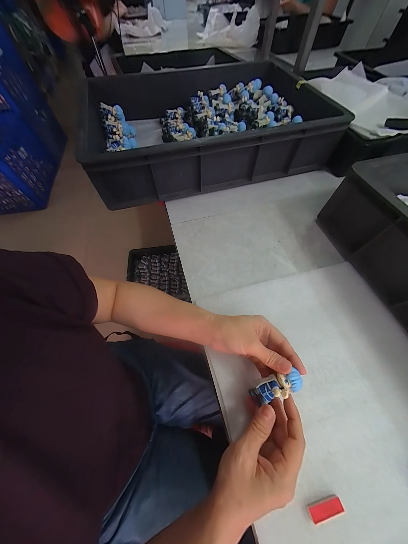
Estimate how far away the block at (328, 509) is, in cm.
19.4
